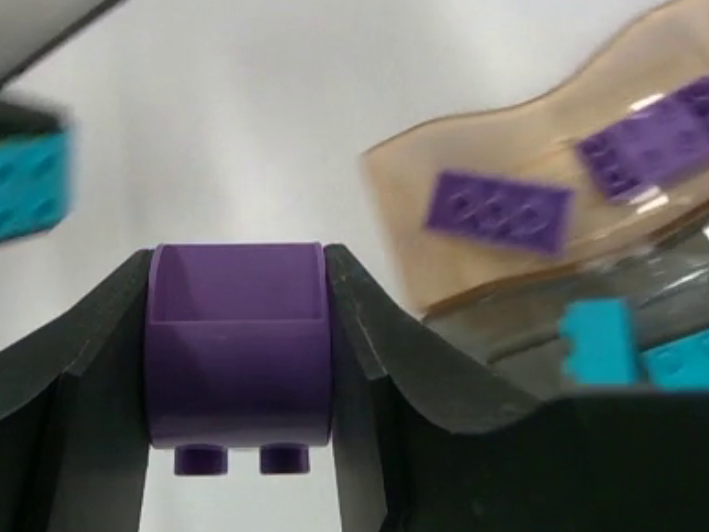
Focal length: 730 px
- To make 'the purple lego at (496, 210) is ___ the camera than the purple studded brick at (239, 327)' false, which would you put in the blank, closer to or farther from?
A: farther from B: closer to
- B
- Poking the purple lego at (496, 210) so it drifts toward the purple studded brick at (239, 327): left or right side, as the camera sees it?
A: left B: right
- B
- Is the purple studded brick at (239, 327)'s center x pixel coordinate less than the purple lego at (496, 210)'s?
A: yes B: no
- A
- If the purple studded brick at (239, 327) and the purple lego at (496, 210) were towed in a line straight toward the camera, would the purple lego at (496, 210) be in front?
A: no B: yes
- A
